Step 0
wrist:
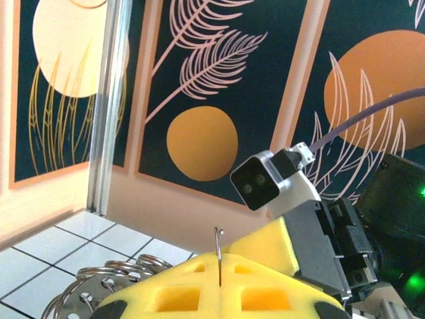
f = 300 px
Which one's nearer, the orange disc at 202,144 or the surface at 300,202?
the surface at 300,202
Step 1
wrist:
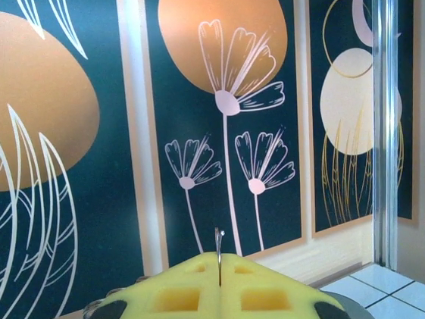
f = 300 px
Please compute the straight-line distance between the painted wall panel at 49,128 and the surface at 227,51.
31.9 cm
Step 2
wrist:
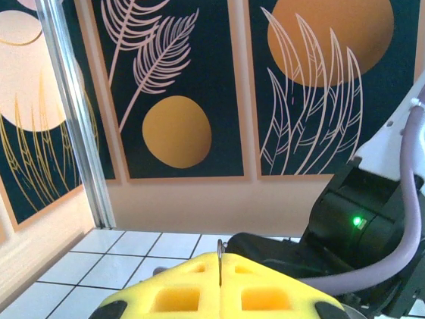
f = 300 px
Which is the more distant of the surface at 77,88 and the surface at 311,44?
the surface at 77,88
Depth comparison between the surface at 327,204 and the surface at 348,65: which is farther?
the surface at 348,65
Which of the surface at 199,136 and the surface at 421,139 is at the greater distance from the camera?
the surface at 199,136
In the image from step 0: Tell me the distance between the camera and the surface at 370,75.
57.4 cm
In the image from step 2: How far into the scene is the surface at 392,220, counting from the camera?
18.9 cm
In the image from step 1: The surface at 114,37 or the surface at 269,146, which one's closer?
the surface at 114,37
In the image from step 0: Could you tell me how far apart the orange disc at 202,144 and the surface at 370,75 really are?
37.7 cm
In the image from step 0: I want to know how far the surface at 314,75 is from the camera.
60.4 cm
